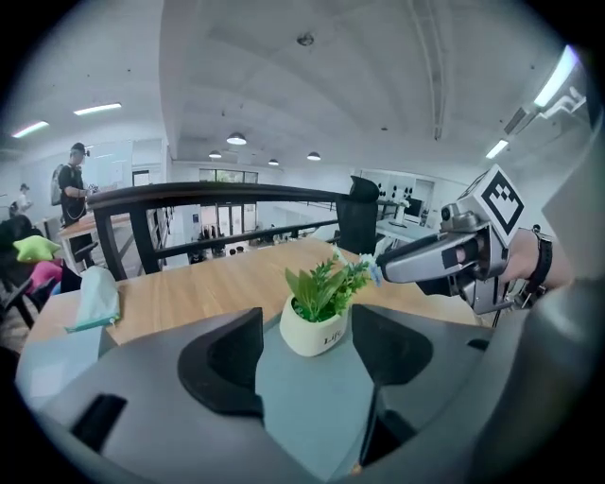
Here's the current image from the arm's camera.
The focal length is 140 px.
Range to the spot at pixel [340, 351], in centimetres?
It's 22.5 cm away.
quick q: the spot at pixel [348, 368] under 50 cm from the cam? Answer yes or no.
yes
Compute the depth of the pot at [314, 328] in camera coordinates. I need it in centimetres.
Maybe 19.8 cm.
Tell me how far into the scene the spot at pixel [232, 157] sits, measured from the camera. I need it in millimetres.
It's roughly 5502 mm from the lens.
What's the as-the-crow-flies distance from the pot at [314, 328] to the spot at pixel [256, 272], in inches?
Approximately 11.3 in.
